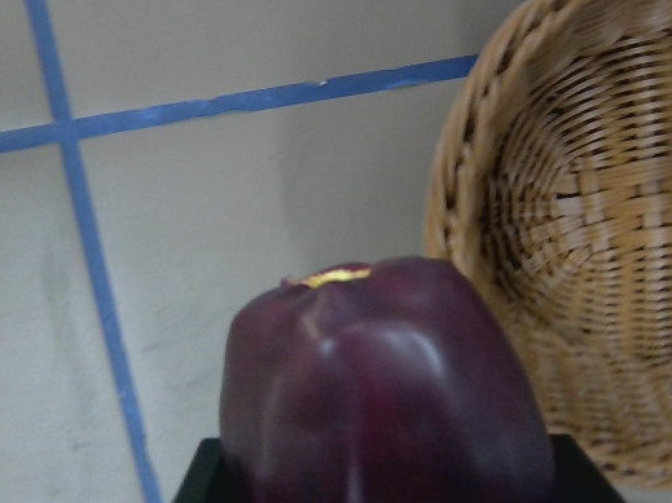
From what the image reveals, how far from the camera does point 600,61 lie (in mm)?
287

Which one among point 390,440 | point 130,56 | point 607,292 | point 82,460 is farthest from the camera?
point 82,460

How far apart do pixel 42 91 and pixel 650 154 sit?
0.988 ft

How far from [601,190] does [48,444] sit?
1.070 ft

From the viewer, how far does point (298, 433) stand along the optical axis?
4.51 inches

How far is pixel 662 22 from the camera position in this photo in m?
0.279

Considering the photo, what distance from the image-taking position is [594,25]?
258 mm

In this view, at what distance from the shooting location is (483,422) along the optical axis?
0.112 m

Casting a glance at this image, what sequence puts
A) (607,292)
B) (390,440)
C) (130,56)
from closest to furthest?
(390,440) → (130,56) → (607,292)

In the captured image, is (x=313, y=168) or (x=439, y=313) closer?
(x=439, y=313)

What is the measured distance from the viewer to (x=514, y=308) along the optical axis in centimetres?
31.4

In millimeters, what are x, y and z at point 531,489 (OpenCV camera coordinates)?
(37, 46, 116)

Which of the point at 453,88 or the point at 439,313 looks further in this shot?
the point at 453,88

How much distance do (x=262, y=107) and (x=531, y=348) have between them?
18.1 cm

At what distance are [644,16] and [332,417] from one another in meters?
0.252

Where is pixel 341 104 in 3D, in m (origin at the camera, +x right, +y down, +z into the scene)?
(0.003, -0.073, 0.296)

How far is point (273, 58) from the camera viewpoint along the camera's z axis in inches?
11.41

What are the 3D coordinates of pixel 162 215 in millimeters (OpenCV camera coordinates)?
(-88, -18, 307)

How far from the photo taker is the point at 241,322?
0.441ft

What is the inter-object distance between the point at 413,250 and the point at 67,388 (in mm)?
201

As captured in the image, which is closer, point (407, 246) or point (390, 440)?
point (390, 440)

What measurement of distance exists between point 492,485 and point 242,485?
5.1cm

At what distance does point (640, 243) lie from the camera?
1.012 ft
